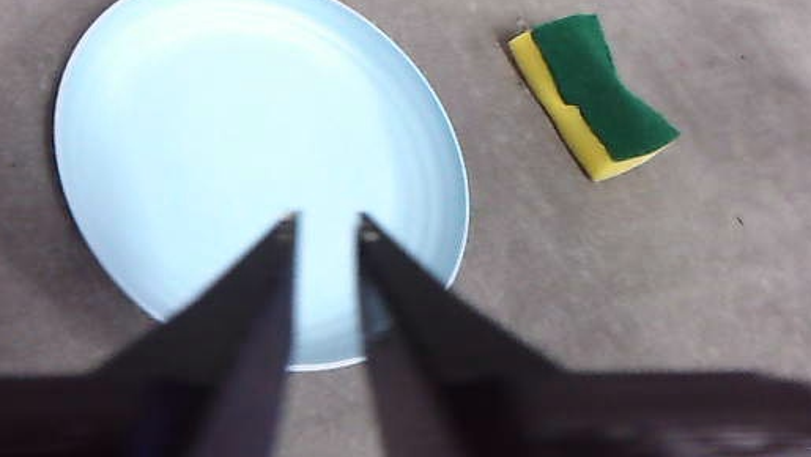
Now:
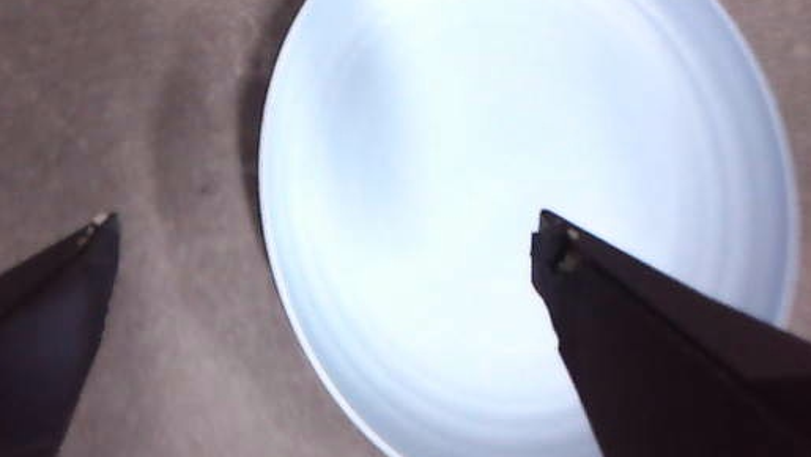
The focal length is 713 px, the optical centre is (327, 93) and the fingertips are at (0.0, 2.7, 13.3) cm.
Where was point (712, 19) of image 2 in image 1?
[407, 69]
